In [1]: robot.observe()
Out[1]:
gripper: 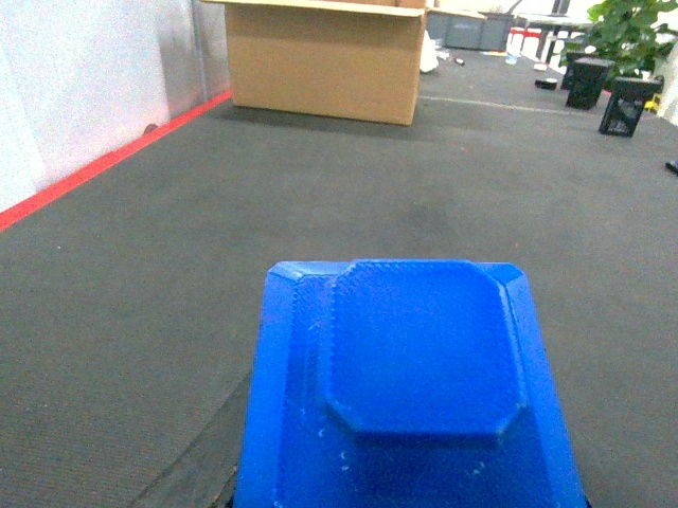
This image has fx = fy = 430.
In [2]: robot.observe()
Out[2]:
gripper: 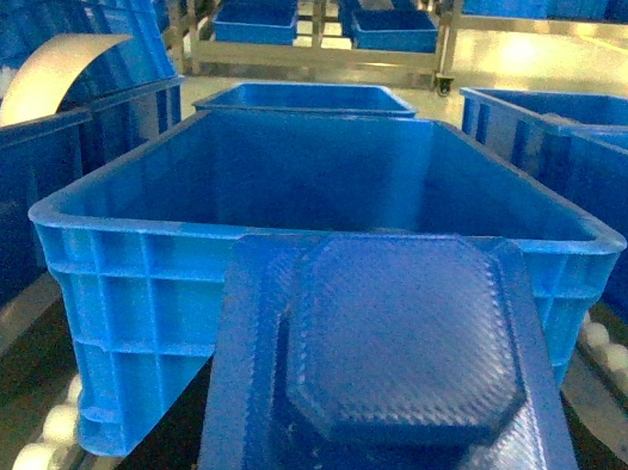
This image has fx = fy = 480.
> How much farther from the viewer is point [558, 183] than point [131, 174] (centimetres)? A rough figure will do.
approx. 26 cm
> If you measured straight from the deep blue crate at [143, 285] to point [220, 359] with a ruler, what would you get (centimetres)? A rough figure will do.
approx. 21 cm
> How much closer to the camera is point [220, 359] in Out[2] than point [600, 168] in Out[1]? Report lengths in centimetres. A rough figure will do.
83 cm
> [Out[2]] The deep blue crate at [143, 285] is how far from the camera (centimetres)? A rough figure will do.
approx. 25 cm
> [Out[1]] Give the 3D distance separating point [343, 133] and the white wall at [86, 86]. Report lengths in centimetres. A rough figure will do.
approx. 49 cm
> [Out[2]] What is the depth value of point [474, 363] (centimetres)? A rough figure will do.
approx. 6 cm
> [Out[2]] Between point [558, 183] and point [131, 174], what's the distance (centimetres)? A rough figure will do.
approx. 53 cm
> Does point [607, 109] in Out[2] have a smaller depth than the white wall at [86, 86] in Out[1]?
no
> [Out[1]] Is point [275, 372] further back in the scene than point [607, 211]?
no
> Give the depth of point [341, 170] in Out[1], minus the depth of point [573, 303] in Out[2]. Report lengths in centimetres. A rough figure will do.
52 cm
